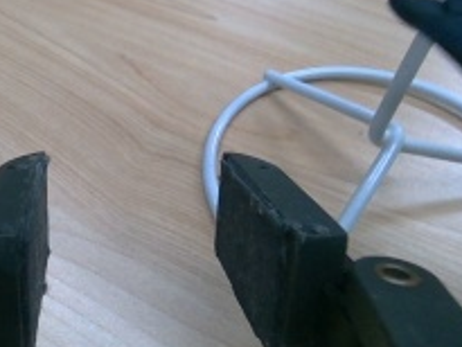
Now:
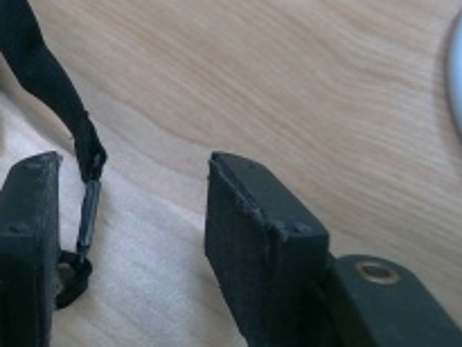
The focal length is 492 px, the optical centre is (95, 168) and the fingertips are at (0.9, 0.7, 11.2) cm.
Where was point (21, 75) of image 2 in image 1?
out of view
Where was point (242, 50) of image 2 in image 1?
[78, 142]
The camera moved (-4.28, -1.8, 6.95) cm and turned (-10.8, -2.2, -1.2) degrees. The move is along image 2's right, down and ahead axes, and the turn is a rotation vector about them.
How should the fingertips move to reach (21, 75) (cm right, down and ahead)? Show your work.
Same point in image 1: out of view, so can't triangulate
Estimated depth ≈ 13.3 cm
Right of the camera = (x - centre x) · depth / focal length = (21 - 95) · 13.3 / 492 = -2.0 cm
Down from the camera = (y - centre y) · depth / focal length = (75 - 168) · 13.3 / 492 = -2.5 cm
From the fingertips = (right, down, depth) - fingertips = (-2.0, -2.5, 13.3) - (0.9, 0.7, 11.2) = (-2.9, -3.2, 2.1) cm
Between the fingers? no
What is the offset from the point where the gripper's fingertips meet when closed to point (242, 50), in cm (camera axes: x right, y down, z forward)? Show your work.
Same point in image 1: (78, 142)
Lens distortion: small
Without the rotation = (78, 142) rotated by (10.8, 2.2, 1.2) degrees = (98, 47)
Disparity in x = 98 - 242 = -144 px
Pixels from centre = 98 - 95 = 3 px
Depth = (focal length · move right - pixels from centre · move ahead) / disparity = (492 · (-4.28) - 3 · 6.95) / (-144) = (-2105.76 - 20.85) / (-144) = -2126.61 / (-144) = 14.8 cm
Right of the camera = (x - centre x) · depth / focal length = (242 - 95) · 14.8 / 492 = 4.4 cm
Down from the camera = (y - centre y) · depth / focal length = (50 - 168) · 14.8 / 492 = -3.5 cm
From the fingertips = (right, down, depth) - fingertips = (4.4, -3.5, 14.8) - (0.9, 0.7, 11.2) = (3.5, -4.2, 3.6) cm
Between the fingers? no
